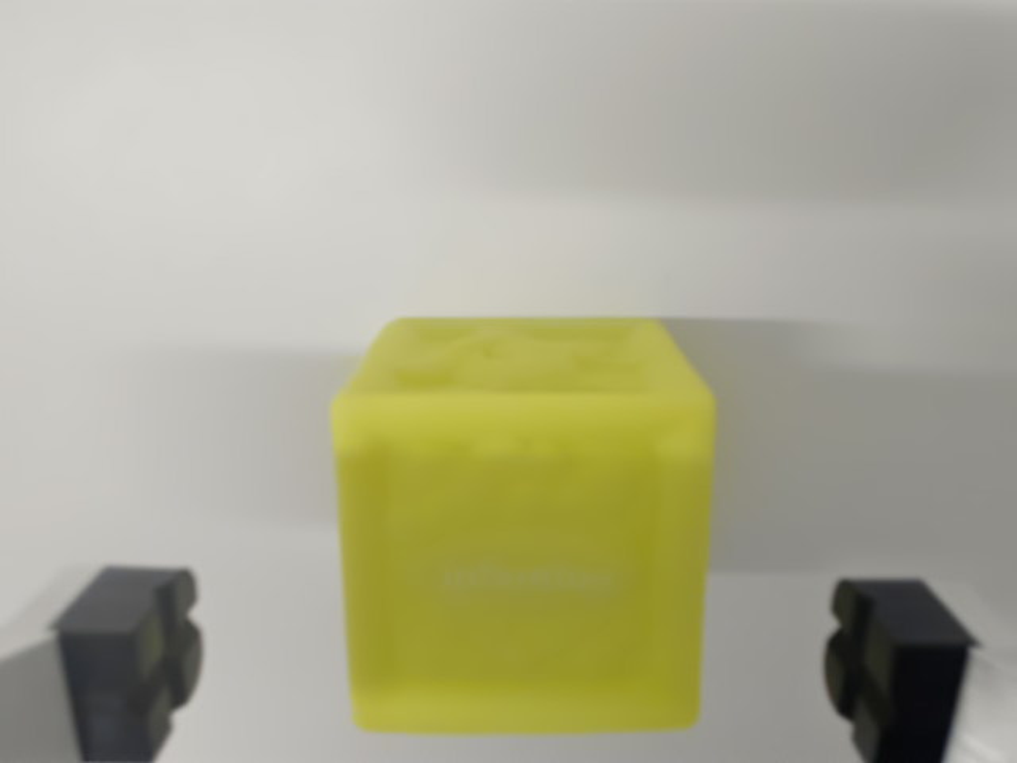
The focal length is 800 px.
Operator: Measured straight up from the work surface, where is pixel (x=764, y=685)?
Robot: roughly 0.0 centimetres
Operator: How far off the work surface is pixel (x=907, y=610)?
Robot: roughly 7.1 centimetres
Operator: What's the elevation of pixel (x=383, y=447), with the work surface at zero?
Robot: roughly 5.3 centimetres
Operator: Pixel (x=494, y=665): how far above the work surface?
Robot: roughly 5.3 centimetres
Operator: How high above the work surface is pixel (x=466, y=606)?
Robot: roughly 5.3 centimetres
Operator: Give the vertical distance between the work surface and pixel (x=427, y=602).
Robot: roughly 5.4 centimetres
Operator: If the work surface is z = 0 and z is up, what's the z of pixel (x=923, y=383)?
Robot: roughly 0.0 centimetres
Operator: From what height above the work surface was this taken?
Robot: roughly 15.8 centimetres
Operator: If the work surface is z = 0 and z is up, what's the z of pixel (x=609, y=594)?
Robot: roughly 5.2 centimetres
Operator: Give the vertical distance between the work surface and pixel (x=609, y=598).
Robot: roughly 5.2 centimetres
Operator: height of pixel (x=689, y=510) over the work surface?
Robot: roughly 5.1 centimetres
